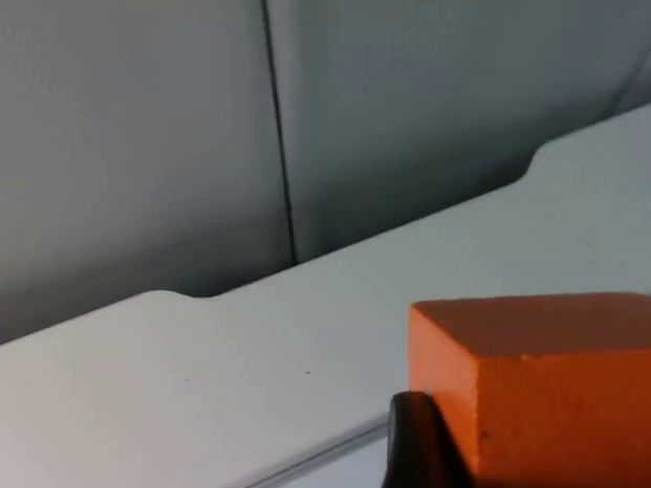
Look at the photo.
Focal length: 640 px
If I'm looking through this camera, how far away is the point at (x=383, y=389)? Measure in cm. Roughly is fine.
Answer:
about 56 cm
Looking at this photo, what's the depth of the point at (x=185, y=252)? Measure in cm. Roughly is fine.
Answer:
about 64 cm
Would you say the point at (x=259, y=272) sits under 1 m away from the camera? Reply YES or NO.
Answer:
YES
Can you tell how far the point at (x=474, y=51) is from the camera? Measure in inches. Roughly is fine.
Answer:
about 21 in
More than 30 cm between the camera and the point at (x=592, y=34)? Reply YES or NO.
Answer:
YES
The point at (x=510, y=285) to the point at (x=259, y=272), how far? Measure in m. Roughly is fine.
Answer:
about 0.28 m
